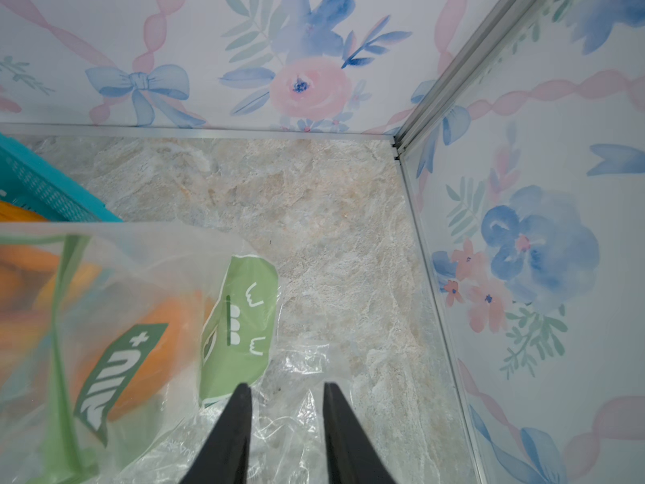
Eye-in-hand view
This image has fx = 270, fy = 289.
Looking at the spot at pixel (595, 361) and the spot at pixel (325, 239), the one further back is the spot at pixel (325, 239).
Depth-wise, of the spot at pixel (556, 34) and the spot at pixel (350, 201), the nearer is the spot at pixel (556, 34).
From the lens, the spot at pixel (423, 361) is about 47.7 cm away.
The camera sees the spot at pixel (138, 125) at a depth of 45.5 cm.
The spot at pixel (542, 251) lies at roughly 39.0 cm from the camera.
